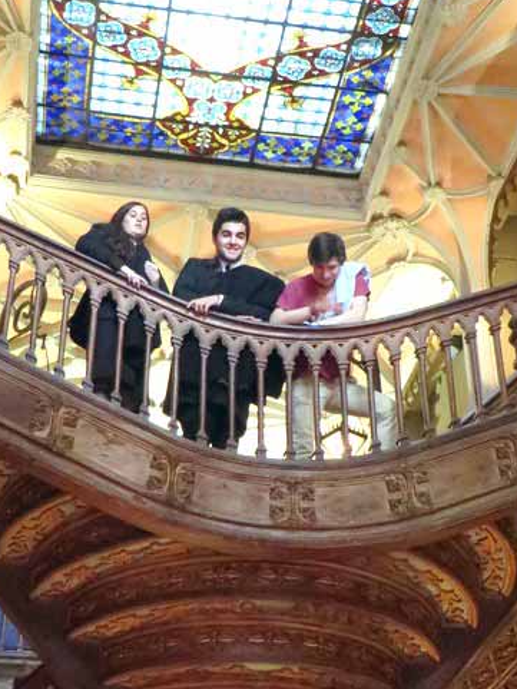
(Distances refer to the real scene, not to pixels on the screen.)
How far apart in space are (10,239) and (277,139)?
26.3 ft

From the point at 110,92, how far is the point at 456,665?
27.0ft

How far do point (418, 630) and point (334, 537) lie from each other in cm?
114

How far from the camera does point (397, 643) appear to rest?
755 cm

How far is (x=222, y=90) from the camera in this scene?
13479mm

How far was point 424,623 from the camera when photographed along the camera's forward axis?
24.3 feet

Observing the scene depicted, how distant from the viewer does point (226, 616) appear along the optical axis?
716 cm

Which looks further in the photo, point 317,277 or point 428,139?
point 428,139

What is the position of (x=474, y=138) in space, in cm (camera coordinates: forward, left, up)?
(1333, -235, 225)

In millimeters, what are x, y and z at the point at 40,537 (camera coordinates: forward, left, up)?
(6964, 1228, -1085)

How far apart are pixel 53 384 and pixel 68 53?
25.2 ft

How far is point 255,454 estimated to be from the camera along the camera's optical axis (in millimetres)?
6858

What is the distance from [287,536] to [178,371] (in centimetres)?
114

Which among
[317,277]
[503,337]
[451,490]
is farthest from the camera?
[503,337]

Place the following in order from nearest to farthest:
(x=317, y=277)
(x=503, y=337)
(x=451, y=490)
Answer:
1. (x=451, y=490)
2. (x=317, y=277)
3. (x=503, y=337)

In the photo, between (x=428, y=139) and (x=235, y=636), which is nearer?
(x=235, y=636)

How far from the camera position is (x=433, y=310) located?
285 inches

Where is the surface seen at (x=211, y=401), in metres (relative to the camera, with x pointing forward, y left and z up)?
(7.29, 0.28, -0.34)

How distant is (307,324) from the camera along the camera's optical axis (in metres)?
7.41

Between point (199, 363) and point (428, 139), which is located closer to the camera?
point (199, 363)

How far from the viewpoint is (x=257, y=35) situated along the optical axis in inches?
504

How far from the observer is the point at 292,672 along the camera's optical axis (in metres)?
7.43

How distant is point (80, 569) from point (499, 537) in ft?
7.78
